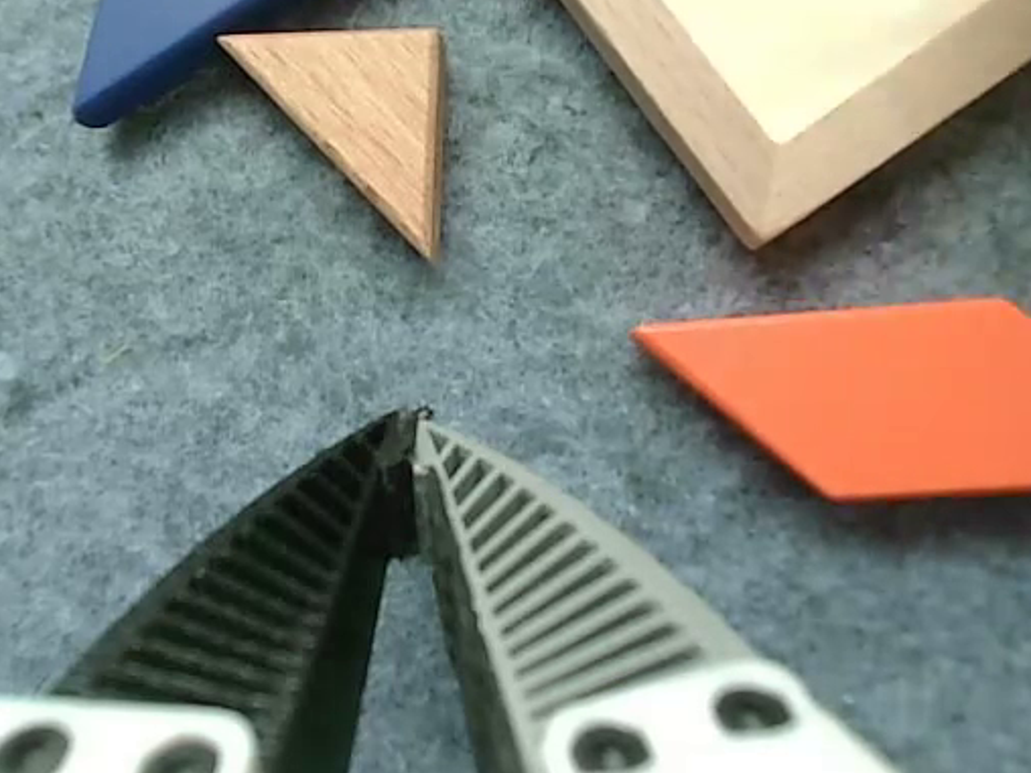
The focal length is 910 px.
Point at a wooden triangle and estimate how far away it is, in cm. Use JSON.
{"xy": [358, 90], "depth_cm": 13.3}
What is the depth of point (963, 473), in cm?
11.7
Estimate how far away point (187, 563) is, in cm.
9.8
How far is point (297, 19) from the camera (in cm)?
14.5
